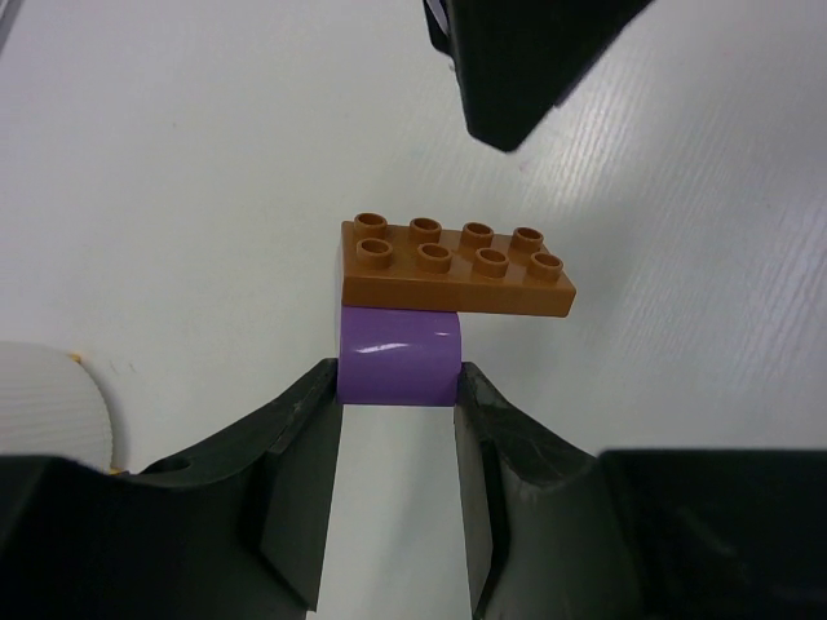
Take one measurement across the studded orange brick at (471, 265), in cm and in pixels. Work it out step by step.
True size ≈ 5.8 cm
Edge pixels: (342, 258), (563, 271)
Size in the image = √((563 - 342)² + (271 - 258)²) = 221 px
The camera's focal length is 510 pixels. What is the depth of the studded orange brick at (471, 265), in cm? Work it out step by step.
Distance = focal length · true size / size in the image = 510 · 5.8 / 221 = 13.4 cm
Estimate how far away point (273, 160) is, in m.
0.344
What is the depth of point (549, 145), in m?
0.303
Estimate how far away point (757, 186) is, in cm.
27.5
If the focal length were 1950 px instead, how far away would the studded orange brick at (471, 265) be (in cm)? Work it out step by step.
Distance = focal length · true size / size in the image = 1950 · 5.8 / 221 = 51.2 cm
